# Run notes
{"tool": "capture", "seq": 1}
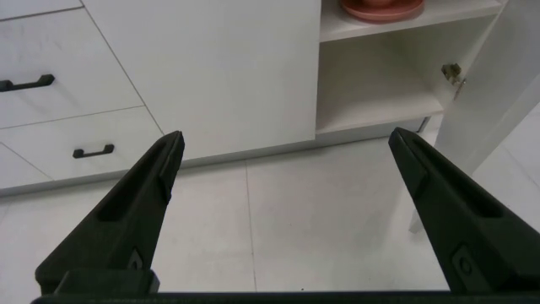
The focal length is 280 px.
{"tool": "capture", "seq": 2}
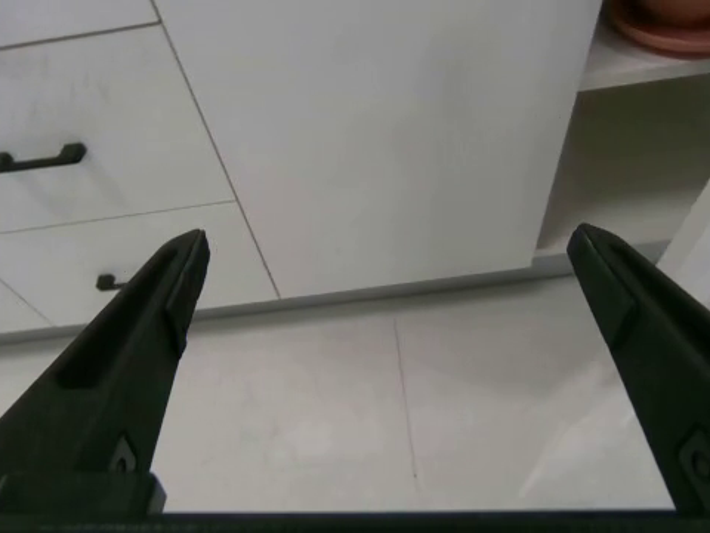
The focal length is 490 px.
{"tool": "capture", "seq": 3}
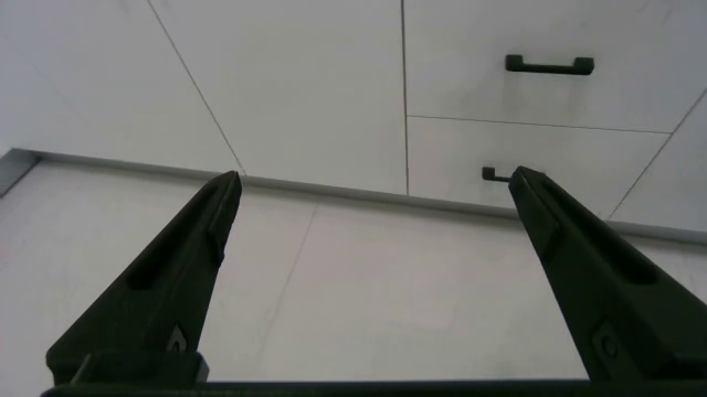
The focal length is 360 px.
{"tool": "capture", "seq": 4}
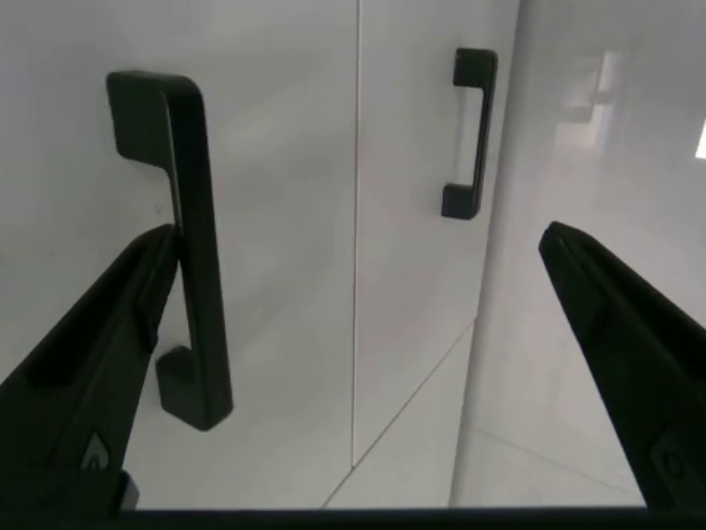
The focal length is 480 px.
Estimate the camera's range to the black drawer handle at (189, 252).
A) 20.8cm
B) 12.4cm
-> B)
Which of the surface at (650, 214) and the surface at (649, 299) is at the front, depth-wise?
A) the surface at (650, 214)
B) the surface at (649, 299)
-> B)
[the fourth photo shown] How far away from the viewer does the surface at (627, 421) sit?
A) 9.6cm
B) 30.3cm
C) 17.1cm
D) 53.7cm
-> A)
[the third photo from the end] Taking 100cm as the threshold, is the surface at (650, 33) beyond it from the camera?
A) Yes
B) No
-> B)
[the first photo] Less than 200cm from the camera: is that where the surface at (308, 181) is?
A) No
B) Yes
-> B)
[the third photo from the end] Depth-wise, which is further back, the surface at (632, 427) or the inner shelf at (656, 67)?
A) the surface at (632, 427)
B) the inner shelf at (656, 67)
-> A)
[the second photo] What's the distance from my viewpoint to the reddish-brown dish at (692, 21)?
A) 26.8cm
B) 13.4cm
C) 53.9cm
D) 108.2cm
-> C)
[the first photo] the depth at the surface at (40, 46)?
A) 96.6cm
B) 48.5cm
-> B)
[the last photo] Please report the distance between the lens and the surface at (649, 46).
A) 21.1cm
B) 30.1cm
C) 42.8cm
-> C)
